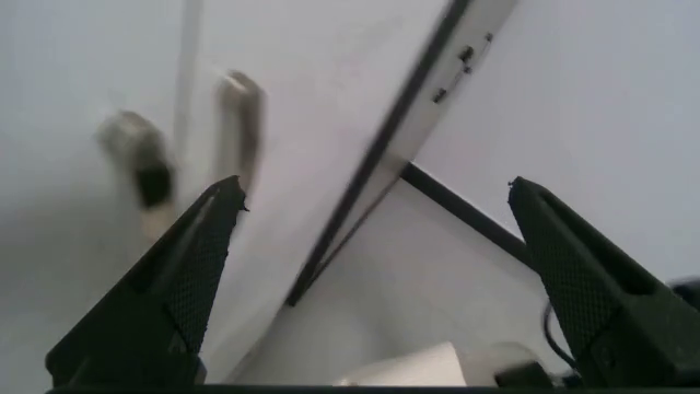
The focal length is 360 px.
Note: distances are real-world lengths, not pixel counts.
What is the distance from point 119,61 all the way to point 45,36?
21 mm

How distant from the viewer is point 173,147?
0.513ft

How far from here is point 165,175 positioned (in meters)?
0.158

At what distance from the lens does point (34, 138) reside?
0.326ft

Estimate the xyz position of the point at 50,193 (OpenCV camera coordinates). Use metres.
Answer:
(-0.094, -0.003, 0.113)

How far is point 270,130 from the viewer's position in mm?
261

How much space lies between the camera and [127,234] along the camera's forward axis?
0.496 feet

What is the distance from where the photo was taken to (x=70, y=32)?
10.3cm

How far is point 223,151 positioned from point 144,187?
0.191 ft

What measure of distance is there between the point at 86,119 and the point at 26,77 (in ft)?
0.060

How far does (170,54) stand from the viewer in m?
0.137

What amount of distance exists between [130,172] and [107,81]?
3.6cm

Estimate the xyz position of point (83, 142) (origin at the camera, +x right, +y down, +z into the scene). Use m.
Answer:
(-0.084, -0.019, 0.113)

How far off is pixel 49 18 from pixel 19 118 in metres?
0.030

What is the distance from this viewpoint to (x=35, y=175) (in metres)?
0.105

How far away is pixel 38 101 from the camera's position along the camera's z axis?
0.319ft

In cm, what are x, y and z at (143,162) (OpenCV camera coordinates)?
(-8.1, -1.5, 14.1)
